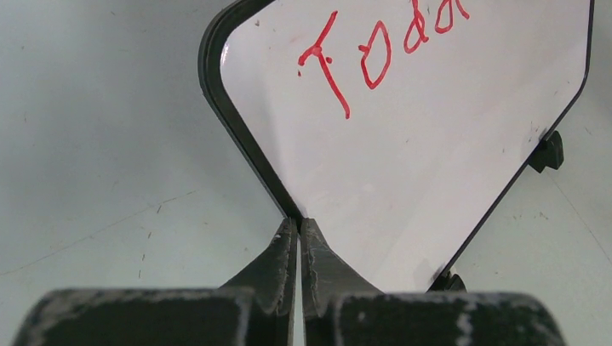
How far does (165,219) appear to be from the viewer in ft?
0.865

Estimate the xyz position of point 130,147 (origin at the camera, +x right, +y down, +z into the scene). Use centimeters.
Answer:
(-13.5, -2.0, 28.1)

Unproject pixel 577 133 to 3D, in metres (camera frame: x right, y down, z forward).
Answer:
(0.250, -0.036, 0.336)

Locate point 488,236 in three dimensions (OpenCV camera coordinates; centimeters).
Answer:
(14.4, 5.1, 28.8)

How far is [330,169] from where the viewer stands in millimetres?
153

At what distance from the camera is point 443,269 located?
249mm

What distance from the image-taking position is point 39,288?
0.776 feet

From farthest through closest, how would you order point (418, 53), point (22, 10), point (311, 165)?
point (22, 10) > point (418, 53) > point (311, 165)

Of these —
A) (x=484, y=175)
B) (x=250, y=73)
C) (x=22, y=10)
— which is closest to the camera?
(x=250, y=73)

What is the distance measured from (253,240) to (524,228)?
0.218m

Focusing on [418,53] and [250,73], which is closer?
[250,73]

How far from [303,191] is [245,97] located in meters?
0.046

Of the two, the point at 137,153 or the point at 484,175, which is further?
the point at 137,153

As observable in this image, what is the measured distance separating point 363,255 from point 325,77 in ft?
0.303

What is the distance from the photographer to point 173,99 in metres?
0.302

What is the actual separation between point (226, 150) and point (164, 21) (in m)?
0.140

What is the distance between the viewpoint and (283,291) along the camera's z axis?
0.254 feet

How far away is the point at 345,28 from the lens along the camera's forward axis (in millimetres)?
138

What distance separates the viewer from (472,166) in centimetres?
23.5

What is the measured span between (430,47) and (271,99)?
3.62 inches

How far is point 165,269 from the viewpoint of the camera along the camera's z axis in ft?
0.822

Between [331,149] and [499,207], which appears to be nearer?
[331,149]
